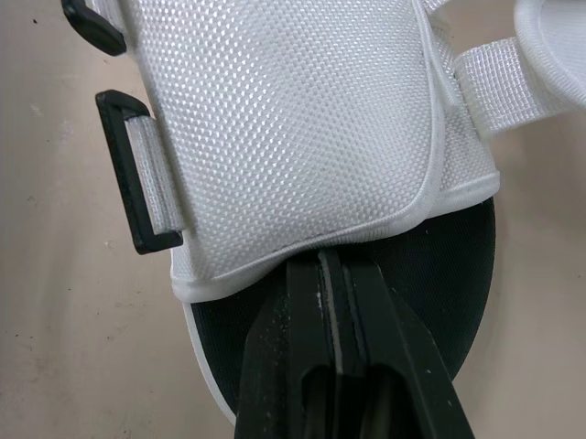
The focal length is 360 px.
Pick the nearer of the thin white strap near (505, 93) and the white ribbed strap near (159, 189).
The white ribbed strap.
